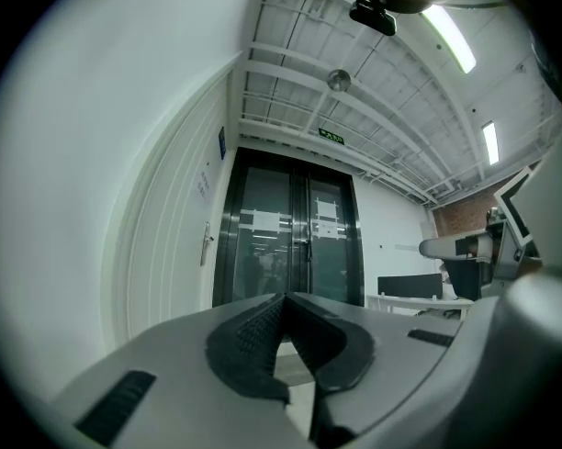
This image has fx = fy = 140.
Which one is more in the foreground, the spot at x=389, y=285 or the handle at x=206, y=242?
The handle at x=206, y=242
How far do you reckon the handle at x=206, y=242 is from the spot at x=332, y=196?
1.84m
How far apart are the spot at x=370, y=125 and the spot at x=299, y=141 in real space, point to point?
0.97m
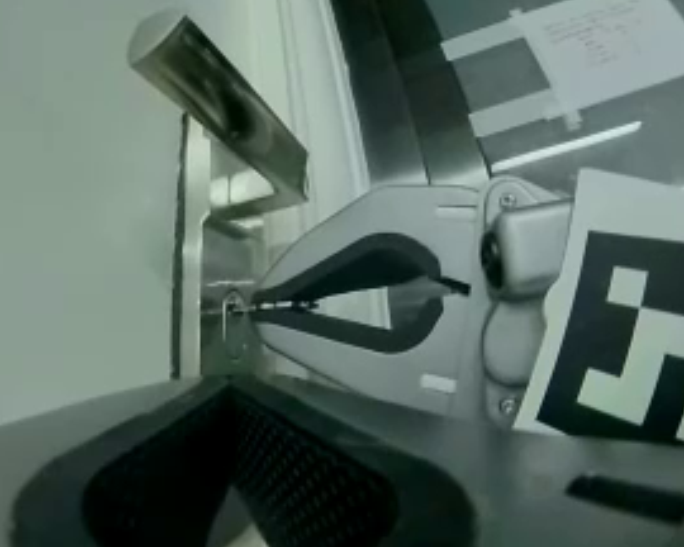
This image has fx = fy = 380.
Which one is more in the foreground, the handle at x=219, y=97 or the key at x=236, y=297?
The handle
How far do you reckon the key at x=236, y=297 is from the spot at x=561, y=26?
0.80m
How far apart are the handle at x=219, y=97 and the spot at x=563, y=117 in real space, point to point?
0.68m
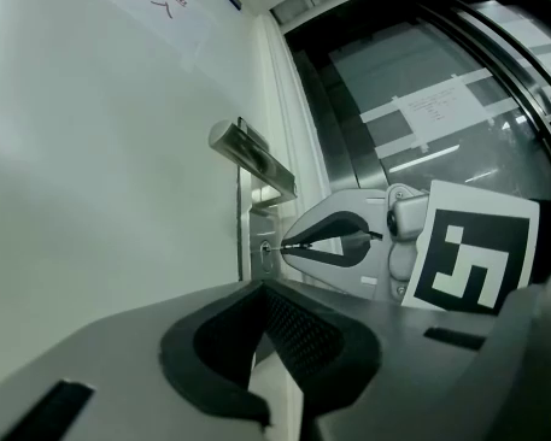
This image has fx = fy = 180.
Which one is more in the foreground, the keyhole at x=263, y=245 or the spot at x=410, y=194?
The spot at x=410, y=194
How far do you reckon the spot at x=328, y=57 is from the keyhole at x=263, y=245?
1.17m
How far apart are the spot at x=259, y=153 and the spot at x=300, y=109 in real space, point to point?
0.34m
